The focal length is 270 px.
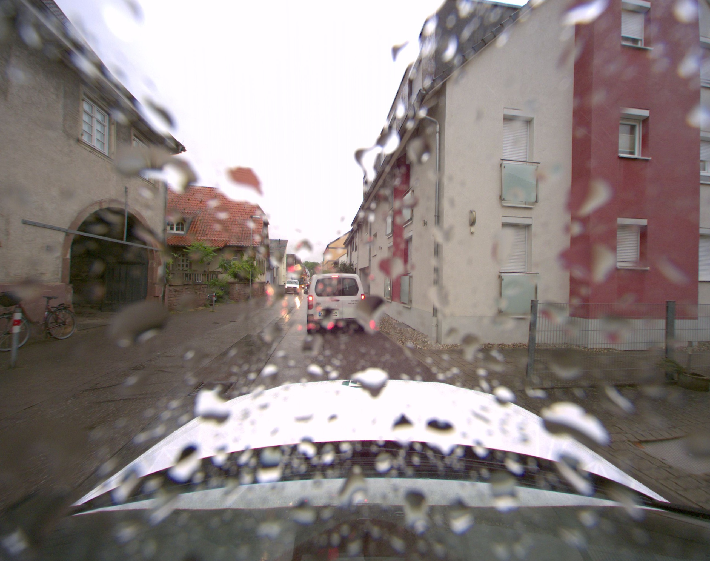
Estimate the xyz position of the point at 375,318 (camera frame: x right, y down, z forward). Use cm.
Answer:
(65, 164, 1129)

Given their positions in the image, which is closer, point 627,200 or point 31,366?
point 31,366

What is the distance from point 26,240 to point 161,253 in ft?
17.5

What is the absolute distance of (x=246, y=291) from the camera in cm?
1975

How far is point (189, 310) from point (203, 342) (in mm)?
7238

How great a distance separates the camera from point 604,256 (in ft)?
22.1

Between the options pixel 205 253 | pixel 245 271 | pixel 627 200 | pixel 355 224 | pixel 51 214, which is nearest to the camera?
pixel 51 214

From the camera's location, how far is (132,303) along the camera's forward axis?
10.4 metres

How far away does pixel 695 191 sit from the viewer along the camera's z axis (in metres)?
7.07

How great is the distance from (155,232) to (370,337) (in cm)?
959

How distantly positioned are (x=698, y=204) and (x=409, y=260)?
843cm

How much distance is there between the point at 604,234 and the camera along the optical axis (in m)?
6.72

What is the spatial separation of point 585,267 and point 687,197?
11.6 feet

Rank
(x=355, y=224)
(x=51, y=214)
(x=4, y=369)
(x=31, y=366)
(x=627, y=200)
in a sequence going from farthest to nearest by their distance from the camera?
(x=355, y=224)
(x=627, y=200)
(x=51, y=214)
(x=31, y=366)
(x=4, y=369)

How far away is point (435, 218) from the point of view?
22.5 feet

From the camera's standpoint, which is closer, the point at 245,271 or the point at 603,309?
the point at 603,309

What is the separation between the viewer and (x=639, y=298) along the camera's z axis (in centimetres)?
683

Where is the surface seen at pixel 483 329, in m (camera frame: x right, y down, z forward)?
(3.16, 1.27, 6.79)

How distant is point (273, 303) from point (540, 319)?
15.9 m

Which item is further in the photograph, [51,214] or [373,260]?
[373,260]

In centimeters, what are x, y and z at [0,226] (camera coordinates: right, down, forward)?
(-717, -103, 529)

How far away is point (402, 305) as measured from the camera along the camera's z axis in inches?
390

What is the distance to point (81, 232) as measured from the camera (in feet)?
23.4
